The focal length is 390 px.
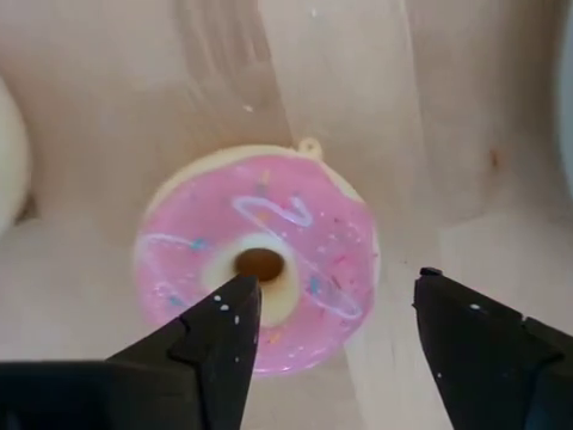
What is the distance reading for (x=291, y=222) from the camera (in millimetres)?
121

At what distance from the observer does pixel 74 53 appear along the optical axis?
0.419ft

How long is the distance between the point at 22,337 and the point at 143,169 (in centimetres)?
8.9

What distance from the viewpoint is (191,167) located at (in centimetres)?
13.2

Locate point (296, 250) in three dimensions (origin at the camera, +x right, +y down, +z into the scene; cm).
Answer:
(0.3, 1.1, 12.3)

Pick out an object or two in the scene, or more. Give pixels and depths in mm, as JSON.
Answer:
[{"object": "pink donut", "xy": [257, 258], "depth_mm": 131}]

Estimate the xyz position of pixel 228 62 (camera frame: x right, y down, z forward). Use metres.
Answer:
(-0.019, -0.051, 0.131)

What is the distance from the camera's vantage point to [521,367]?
60mm

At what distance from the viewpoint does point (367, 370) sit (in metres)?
0.177

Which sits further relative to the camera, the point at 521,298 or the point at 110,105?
the point at 521,298

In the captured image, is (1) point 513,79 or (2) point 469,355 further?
(1) point 513,79

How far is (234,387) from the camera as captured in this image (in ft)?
0.259

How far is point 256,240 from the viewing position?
12.2cm

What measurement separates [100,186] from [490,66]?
0.485 feet

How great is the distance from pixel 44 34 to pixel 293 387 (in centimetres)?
16.7

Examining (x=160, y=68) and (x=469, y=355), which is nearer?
(x=469, y=355)

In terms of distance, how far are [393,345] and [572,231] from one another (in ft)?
0.299

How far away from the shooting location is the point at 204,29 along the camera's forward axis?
127 mm
